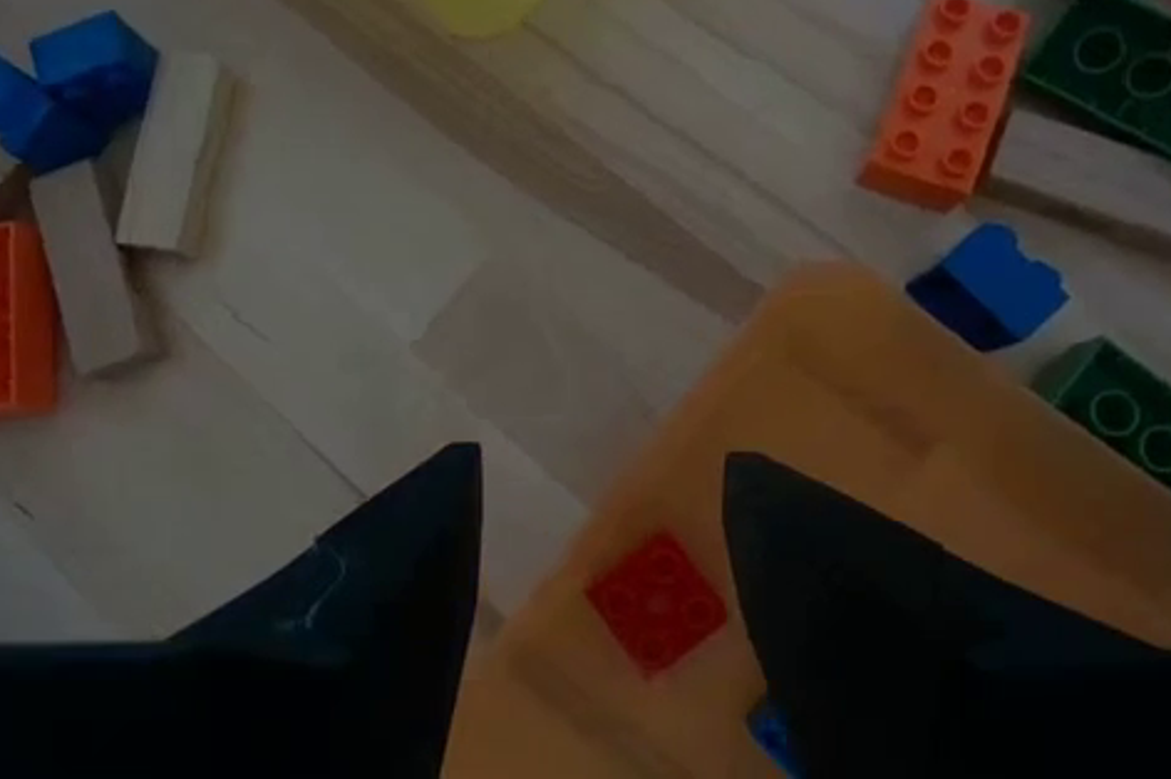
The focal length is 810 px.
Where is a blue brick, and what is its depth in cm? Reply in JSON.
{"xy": [28, 122], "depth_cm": 27.3}
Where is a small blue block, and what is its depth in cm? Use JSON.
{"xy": [988, 293], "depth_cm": 23.4}
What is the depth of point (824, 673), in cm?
7.8
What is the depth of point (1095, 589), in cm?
24.4
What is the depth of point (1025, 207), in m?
0.264
